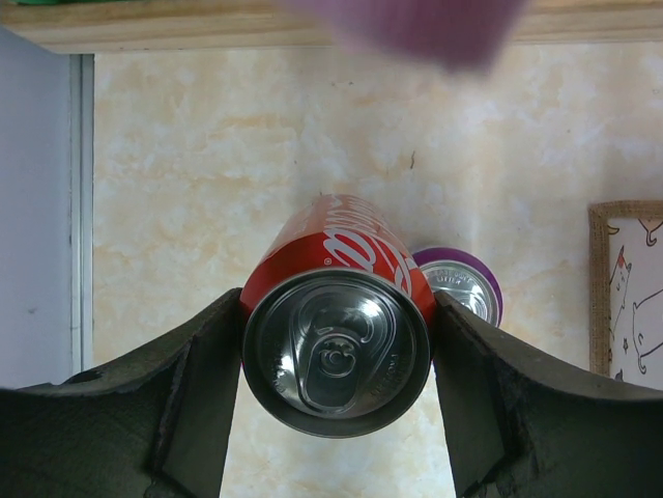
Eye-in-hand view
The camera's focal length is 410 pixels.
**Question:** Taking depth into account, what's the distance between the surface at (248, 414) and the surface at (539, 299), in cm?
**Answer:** 25.9 cm.

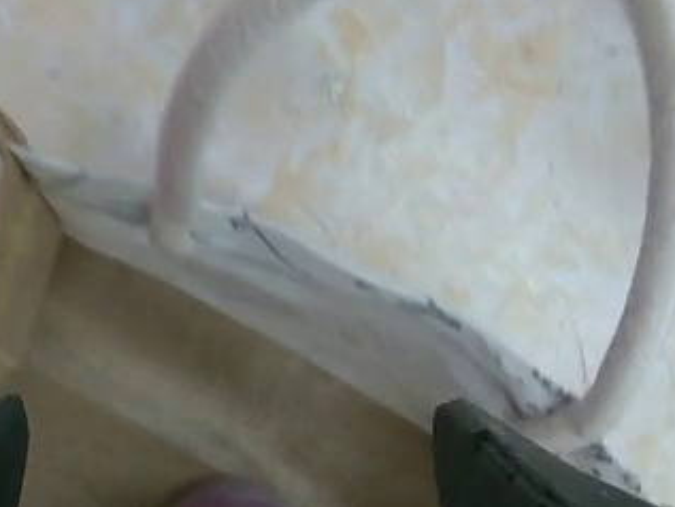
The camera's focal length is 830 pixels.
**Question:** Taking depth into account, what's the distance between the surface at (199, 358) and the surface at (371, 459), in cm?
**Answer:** 8.6 cm.

